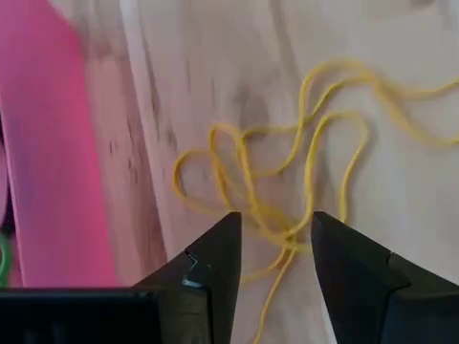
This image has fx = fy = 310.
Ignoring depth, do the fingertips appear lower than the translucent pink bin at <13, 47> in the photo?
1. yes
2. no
1. yes
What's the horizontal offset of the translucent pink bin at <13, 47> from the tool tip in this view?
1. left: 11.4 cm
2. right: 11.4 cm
1. left: 11.4 cm
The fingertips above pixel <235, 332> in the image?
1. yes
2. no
1. yes
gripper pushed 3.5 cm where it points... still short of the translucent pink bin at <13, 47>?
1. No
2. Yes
2. Yes
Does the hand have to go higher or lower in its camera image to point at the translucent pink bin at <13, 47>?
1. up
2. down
1. up
